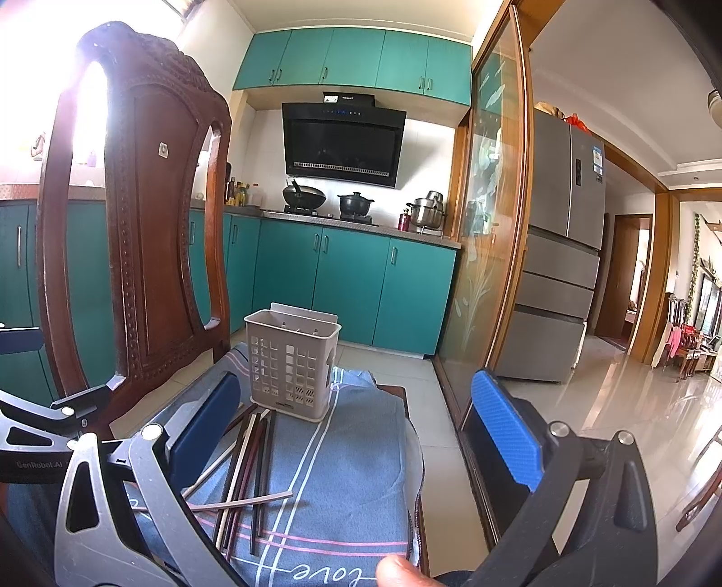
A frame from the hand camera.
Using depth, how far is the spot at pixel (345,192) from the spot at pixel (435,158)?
0.81 m.
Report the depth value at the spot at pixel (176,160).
0.36 m.
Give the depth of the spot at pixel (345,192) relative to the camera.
2.12 m.
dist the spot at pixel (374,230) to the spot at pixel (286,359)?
1.37 m.
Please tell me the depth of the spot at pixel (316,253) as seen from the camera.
1.72 m.
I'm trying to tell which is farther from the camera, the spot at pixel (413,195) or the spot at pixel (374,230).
The spot at pixel (413,195).
